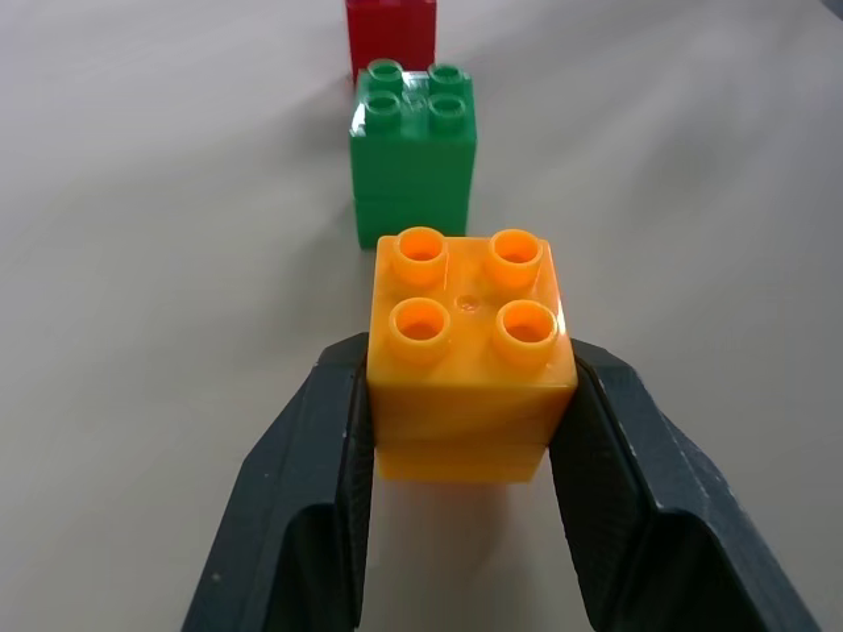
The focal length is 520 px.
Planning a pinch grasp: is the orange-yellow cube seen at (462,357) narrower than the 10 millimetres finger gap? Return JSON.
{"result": false}
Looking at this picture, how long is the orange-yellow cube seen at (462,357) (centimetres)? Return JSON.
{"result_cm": 4.6}
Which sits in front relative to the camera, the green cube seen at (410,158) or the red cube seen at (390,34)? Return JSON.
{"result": "green cube"}
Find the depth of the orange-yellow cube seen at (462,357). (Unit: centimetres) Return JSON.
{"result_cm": 7.9}
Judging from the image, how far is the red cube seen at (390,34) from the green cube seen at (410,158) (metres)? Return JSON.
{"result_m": 0.083}
